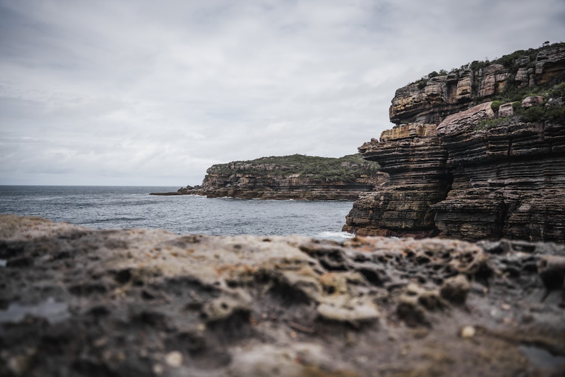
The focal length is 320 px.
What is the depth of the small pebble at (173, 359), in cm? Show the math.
Opposite edges: (164, 359), (182, 359)
Physical size ≈ 28.2 cm
Size in the image = 182 - 164 = 18 px
Distance = focal length * physical size / size in the image = 320 * 28.2 / 18 = 501.3 cm
